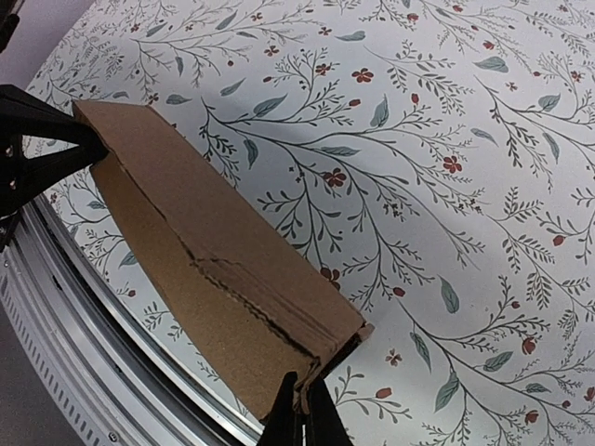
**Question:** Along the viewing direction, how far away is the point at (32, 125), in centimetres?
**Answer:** Somewhere near 11.8 centimetres.

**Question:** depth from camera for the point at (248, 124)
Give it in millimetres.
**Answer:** It's roughly 256 millimetres from the lens.

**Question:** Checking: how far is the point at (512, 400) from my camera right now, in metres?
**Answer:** Looks like 0.163 metres.

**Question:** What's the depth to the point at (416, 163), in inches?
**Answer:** I'd say 8.6 inches.

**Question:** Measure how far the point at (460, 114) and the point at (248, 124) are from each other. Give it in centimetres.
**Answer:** About 17.4 centimetres apart.

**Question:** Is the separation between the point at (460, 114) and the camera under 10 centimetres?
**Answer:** no

